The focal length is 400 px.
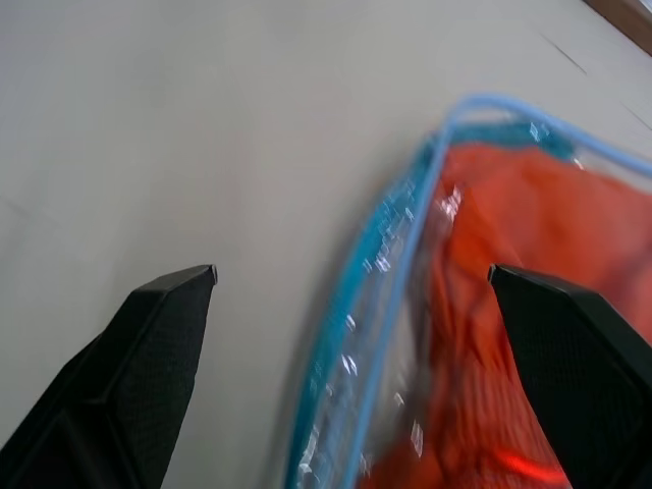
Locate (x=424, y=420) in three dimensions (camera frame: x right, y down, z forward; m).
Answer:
(0.037, 0.063, 0.143)

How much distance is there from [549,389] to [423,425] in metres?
0.076

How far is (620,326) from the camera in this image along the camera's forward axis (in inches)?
2.59

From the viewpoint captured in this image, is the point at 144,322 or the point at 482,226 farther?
the point at 482,226

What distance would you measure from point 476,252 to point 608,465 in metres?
0.109

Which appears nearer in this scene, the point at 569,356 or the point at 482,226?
the point at 569,356

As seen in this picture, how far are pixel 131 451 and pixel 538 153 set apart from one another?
0.213 metres

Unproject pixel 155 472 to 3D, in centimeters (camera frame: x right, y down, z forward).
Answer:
(-2.8, 3.9, 6.7)

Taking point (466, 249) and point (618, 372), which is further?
point (466, 249)

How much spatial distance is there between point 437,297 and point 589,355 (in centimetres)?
9.2

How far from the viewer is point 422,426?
0.142 m

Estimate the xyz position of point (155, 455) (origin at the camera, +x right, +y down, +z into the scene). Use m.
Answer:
(-0.028, 0.036, 0.067)

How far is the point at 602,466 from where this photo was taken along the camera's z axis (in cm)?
6.3

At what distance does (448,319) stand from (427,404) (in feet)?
0.107

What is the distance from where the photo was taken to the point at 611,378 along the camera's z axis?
0.062 m

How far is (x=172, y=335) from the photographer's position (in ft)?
0.244

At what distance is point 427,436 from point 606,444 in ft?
0.280

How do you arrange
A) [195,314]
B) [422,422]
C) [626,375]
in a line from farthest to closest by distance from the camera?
[422,422] > [195,314] > [626,375]

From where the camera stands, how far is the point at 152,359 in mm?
66

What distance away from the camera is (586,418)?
0.220 feet

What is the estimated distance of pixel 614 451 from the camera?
6.1 cm

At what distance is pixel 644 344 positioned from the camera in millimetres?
62

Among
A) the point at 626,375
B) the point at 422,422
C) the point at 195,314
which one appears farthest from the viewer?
the point at 422,422
